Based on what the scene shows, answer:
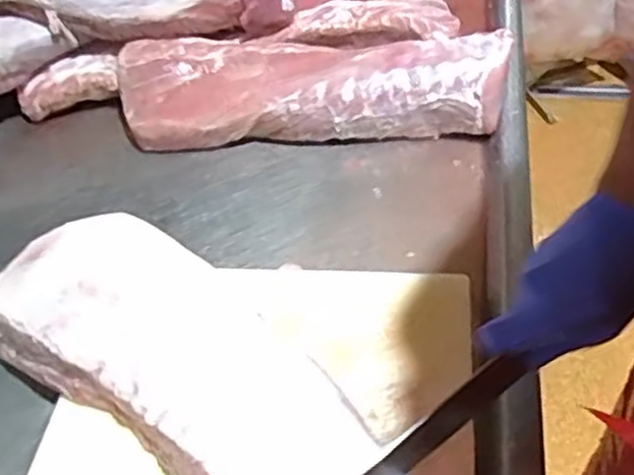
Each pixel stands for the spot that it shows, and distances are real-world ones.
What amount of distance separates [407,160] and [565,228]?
11.87 inches

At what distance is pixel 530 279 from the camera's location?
0.447 metres

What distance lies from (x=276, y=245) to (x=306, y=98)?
6.23 inches

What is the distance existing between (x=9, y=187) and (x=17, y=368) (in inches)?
10.33

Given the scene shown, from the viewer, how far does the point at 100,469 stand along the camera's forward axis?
536 mm

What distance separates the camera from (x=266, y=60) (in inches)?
30.48

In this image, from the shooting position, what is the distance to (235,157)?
2.537 ft

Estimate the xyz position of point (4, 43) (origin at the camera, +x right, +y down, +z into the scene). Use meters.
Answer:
(-0.327, -0.209, 0.807)

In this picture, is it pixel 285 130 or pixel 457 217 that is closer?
pixel 457 217

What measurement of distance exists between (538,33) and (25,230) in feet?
4.673

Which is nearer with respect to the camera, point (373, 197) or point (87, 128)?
point (373, 197)

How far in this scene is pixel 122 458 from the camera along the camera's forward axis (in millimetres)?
539

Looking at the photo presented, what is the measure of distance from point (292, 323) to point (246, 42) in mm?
367

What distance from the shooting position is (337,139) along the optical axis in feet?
2.477

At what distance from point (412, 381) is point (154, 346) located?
0.615 feet

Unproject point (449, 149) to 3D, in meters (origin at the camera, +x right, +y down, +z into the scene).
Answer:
(0.138, -0.092, 0.736)

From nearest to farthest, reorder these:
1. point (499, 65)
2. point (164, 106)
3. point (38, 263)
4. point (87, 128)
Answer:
point (38, 263), point (499, 65), point (164, 106), point (87, 128)

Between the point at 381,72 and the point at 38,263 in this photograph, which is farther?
the point at 381,72

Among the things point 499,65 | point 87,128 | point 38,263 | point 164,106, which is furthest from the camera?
point 87,128

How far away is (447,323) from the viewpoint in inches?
22.43

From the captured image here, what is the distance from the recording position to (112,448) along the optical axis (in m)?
0.545

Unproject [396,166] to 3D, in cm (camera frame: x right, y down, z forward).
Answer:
(8.3, -7.4, 73.6)

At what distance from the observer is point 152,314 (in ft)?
1.824
